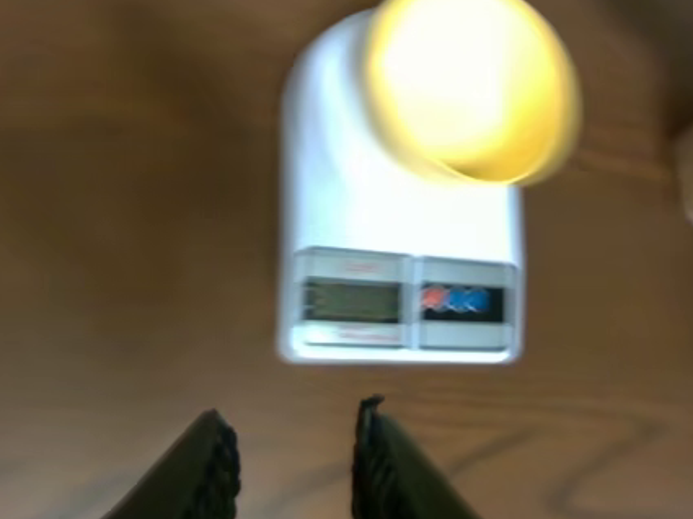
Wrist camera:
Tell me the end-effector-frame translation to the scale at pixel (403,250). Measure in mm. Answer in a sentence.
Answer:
Using the gripper's own axes, the move from the fingertips to the scale at pixel (403,250) is 63 millimetres right, 62 millimetres down and 213 millimetres forward.
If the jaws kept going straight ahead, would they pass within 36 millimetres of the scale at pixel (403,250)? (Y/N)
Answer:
N
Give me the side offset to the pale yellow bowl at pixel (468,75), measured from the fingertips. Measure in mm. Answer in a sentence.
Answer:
The lateral offset of the pale yellow bowl from the gripper fingertips is 104 millimetres right.
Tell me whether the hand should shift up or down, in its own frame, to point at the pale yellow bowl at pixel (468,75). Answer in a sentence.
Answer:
In gripper coordinates, the vertical direction toward the pale yellow bowl at pixel (468,75) is up.
